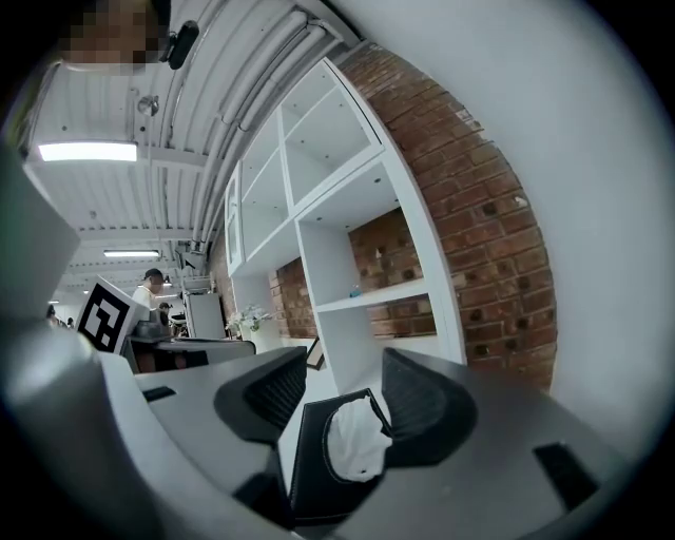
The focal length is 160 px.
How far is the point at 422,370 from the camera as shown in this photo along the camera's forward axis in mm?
64

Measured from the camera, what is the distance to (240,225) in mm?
673

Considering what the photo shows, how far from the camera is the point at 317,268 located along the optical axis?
412mm

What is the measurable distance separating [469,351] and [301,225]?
2.080 feet

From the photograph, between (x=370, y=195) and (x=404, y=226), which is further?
(x=404, y=226)

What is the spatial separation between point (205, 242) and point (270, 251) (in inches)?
115.98

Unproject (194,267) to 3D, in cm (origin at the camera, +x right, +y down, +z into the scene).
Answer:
(-335.9, -9.7, 290.8)

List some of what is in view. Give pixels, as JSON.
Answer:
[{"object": "box", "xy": [315, 464]}]

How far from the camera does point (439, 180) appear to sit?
424 mm

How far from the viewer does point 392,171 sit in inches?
9.54

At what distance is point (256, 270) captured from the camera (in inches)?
32.77

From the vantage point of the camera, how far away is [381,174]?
0.289 m

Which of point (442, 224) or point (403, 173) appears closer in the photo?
point (403, 173)

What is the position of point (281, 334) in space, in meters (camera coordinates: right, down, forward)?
(-0.437, 0.463, 1.081)

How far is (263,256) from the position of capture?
0.645m

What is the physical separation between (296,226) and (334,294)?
0.212m

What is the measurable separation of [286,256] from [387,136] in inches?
24.78

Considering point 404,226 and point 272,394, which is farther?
point 404,226
